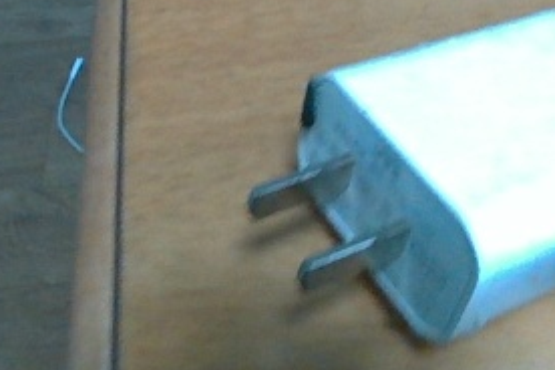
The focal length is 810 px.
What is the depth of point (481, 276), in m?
0.096
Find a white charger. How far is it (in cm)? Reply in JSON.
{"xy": [521, 169], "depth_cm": 10.2}
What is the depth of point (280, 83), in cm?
15.4
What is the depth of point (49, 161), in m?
0.836
